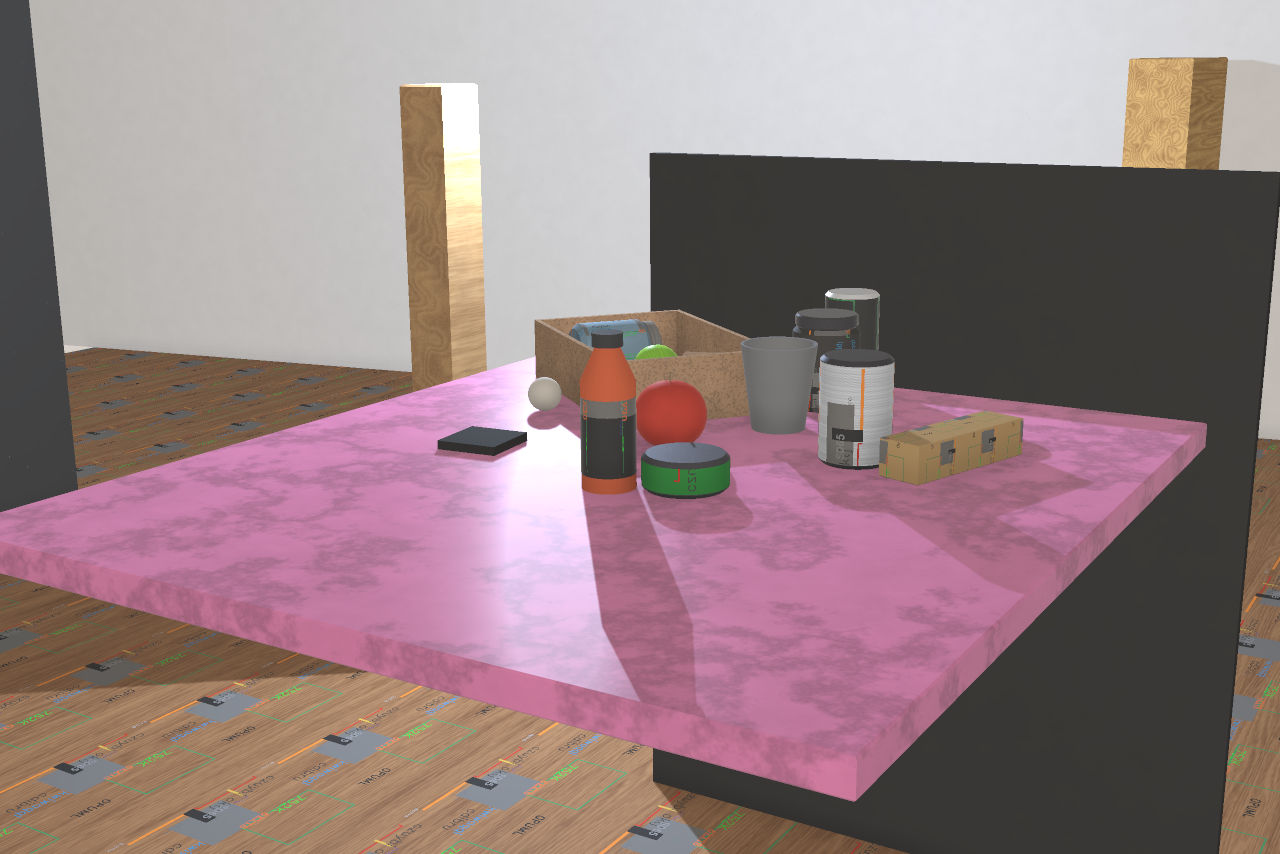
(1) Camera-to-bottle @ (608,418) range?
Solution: 141 cm.
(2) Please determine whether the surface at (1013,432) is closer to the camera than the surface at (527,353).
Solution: Yep.
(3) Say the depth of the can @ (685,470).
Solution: 140 cm.
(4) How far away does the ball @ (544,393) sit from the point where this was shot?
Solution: 174 cm.
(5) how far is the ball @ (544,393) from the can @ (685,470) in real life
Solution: 38 cm.
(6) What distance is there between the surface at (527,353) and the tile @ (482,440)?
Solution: 408 cm.
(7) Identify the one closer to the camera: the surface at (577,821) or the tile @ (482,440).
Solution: The tile @ (482,440).
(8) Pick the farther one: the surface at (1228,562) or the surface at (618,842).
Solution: The surface at (618,842).
